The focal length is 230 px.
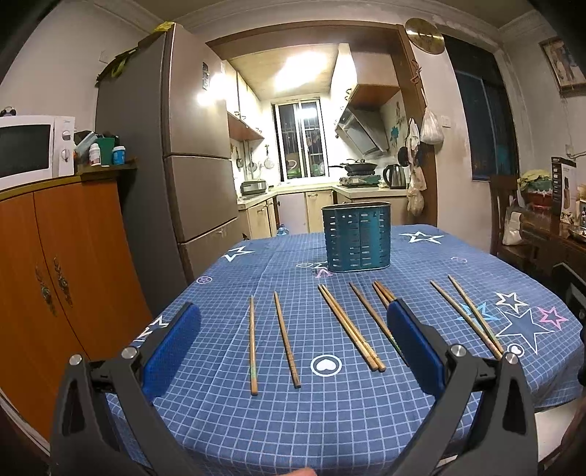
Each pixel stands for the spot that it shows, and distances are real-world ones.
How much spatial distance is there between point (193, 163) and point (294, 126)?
9.592ft

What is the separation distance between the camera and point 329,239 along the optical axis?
18.88 inches

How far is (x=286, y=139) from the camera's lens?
336.9 cm

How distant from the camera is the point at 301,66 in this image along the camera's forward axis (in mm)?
2035

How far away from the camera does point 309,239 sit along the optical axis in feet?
2.503

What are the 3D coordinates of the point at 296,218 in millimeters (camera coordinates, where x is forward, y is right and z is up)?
(3144, 33, 337)

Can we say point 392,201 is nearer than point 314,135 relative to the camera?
Yes

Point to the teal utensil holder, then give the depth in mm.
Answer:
(356, 237), 457 mm

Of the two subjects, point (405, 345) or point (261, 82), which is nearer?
point (405, 345)

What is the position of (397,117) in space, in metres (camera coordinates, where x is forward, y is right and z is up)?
(1.613, 0.912, 1.101)

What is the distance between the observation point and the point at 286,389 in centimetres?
20.3

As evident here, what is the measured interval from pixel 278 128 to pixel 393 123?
6.823 ft

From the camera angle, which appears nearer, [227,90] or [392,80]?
[392,80]

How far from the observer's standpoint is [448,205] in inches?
50.68

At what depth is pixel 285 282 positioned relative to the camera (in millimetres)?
466

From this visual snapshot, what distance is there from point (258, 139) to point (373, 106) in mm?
1930

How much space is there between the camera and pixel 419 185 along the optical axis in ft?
4.423

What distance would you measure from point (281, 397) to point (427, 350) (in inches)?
7.32

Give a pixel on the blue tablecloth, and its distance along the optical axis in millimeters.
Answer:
(330, 421), 156 millimeters
